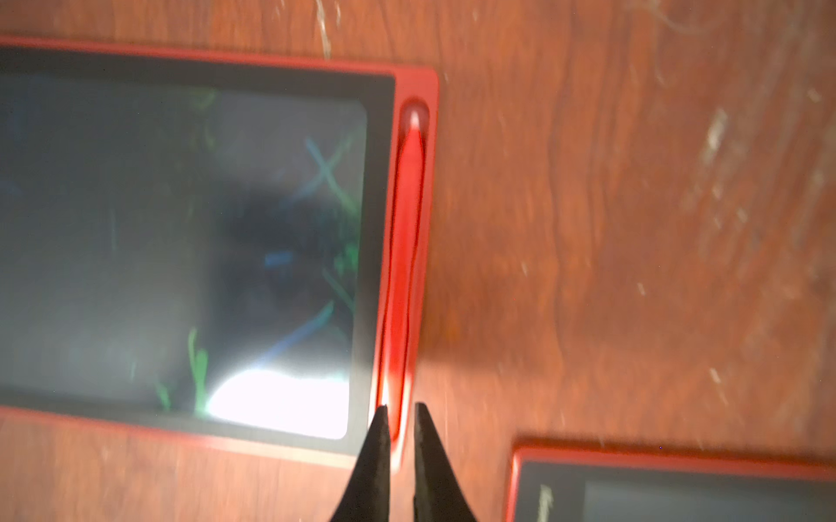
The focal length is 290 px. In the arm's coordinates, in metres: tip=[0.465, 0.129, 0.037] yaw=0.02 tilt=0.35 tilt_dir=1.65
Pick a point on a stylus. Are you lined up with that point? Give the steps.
Stylus: at (405, 225)
Going straight down, the gripper lands at: (409, 391)
Offset right in the image ≈ -0.002 m
Offset up in the image ≈ 0.060 m
Image right, in the arm's axes = (cos(yaw), sin(yaw)) = (cos(0.02), sin(0.02)) = (1.000, 0.020)
Image up, in the arm's axes = (-sin(yaw), cos(yaw)) = (-0.020, 1.000)
Move = offset right × image right + offset up × image up = -0.002 × (1.000, 0.020) + 0.060 × (-0.020, 1.000) = (-0.003, 0.060) m
Target = tip + move = (0.465, 0.129) + (-0.003, 0.060) = (0.462, 0.189) m
Length of the move = √((-0.003)² + 0.060²) = 0.060 m
Lined up (within 0.02 m)? 0.060 ≥ 0.02, so no
